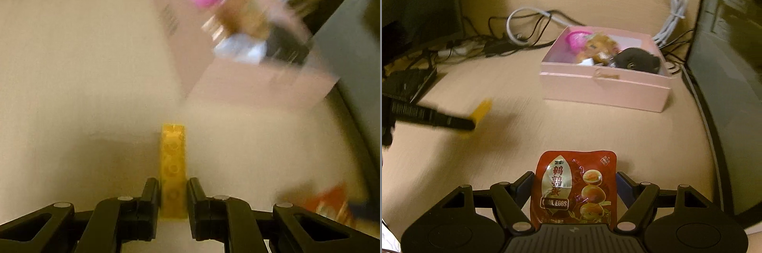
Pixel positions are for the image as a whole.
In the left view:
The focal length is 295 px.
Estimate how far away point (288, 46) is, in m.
0.332
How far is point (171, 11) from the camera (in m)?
0.319
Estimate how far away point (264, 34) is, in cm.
29.6
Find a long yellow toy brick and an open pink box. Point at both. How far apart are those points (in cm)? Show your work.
Long yellow toy brick: at (174, 158), depth ≈ 16.7 cm
Open pink box: at (247, 77), depth ≈ 27.4 cm
Gap across the image ≈ 9.6 cm
Depth gap = 27.4 - 16.7 = 10.7 cm
Total distance = √(gap across the image² + depth gap²) = √(9.6² + 10.7²) = 14.4 cm
